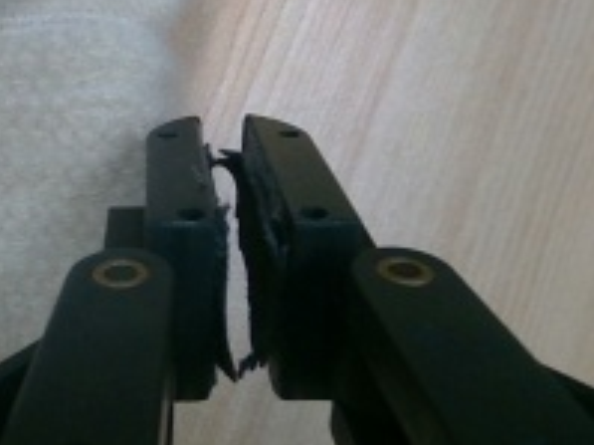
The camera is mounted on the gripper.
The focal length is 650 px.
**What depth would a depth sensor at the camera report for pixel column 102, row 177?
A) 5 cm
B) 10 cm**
B

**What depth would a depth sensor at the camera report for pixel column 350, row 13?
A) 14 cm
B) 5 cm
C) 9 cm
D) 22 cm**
A

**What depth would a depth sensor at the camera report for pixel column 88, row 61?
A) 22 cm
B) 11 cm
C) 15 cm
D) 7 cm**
B

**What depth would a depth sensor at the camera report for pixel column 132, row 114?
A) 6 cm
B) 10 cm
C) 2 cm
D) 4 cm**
B

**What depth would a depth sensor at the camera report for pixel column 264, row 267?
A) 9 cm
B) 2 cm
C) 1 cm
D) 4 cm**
A

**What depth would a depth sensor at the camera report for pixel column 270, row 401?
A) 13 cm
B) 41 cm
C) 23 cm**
A

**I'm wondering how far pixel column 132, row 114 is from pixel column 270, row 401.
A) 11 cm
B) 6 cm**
B

